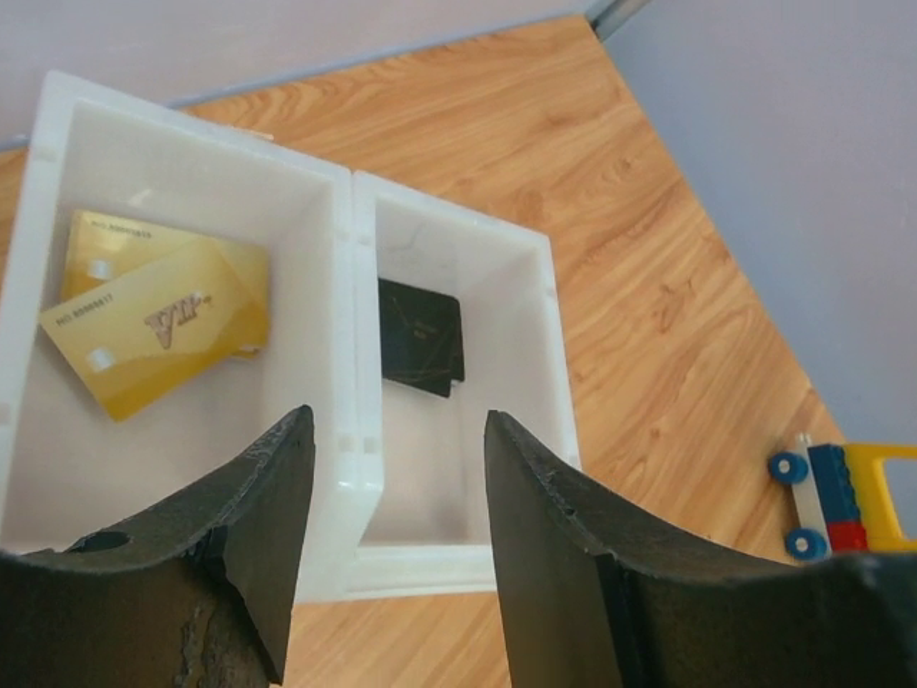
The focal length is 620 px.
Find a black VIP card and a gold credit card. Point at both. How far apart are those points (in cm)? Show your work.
Black VIP card: at (421, 314), depth ≈ 35.0 cm
Gold credit card: at (142, 330), depth ≈ 26.5 cm
Difference in the image plane ≈ 12.3 cm
Depth difference = 35.0 - 26.5 = 8.5 cm
Total distance = sqrt(difference in the image plane^2 + depth difference^2) = sqrt(12.3^2 + 8.5^2) = 15.0 cm
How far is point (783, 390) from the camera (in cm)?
59.3
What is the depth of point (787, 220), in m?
0.623
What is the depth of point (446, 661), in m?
0.311
